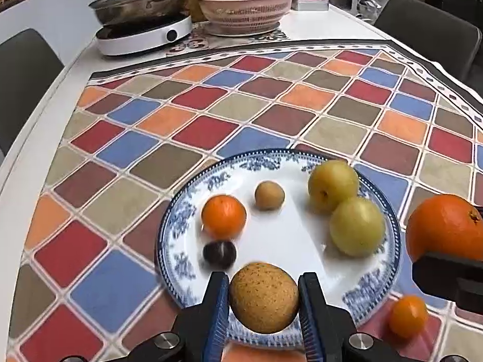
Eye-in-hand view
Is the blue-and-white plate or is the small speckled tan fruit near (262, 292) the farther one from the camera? The blue-and-white plate
